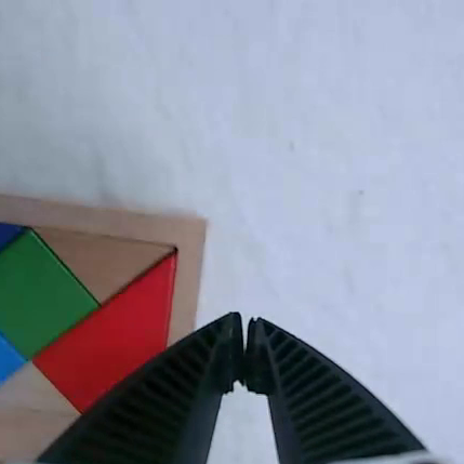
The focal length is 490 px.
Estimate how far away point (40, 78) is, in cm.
16.8
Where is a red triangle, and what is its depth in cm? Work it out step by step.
Pixel: (120, 335)
Edge pixels: (55, 386), (172, 296)
Size in the image = √((172 - 55)² + (386 - 296)²) = 148 px
Actual size ≈ 6.1 cm
Distance from the camera = focal length · actual size / size in the image = 490 · 6.1 / 148 = 20.2 cm
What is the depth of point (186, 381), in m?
0.102
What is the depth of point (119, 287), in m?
0.185
